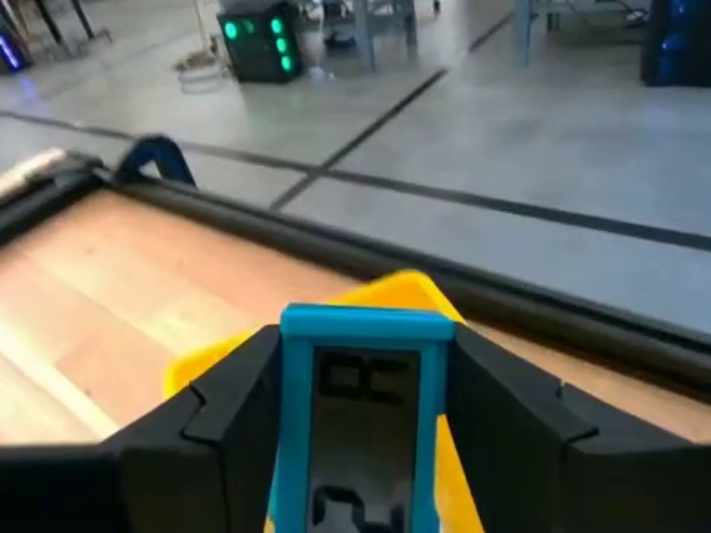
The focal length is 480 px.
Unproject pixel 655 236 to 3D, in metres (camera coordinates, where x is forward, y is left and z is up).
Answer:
(1.515, -0.905, 0.092)

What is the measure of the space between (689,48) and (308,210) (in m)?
1.769

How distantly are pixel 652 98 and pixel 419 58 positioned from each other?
143.7 centimetres

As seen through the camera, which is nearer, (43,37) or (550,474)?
(550,474)

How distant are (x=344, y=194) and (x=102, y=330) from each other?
1.761 meters

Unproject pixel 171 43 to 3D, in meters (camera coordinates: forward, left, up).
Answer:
(4.634, 1.840, 2.222)

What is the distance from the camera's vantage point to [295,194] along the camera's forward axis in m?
2.093

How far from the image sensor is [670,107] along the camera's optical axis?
2.102 metres

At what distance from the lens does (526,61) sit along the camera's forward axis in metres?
2.791

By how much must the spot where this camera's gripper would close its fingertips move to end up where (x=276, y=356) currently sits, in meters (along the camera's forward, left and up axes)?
(-0.020, 0.018, 0.001)

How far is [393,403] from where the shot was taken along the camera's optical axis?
9.6 cm

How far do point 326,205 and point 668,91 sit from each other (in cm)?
160.7

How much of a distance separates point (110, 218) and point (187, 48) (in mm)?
4643

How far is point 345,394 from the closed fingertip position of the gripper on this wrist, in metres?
0.017

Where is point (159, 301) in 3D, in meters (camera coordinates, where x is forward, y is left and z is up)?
(0.313, 0.131, -0.023)

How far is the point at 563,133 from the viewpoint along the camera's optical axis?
6.862ft

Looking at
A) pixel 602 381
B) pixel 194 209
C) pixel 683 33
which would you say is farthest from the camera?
pixel 683 33

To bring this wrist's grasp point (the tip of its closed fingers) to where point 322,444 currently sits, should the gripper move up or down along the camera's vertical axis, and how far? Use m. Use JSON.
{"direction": "down", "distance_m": 0.017}

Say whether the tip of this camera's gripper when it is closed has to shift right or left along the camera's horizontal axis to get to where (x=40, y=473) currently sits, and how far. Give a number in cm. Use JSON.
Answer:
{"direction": "left", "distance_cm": 2.5}

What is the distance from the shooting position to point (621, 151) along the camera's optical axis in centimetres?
191.1

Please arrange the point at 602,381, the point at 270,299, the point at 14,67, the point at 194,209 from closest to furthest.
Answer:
the point at 602,381 → the point at 270,299 → the point at 194,209 → the point at 14,67

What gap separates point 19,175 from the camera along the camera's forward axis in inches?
20.99

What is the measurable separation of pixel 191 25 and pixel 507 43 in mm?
3460

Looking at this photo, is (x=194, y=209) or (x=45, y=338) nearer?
(x=45, y=338)

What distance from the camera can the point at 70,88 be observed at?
422.4cm

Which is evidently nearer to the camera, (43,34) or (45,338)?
(45,338)

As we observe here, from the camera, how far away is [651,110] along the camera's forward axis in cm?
210.9
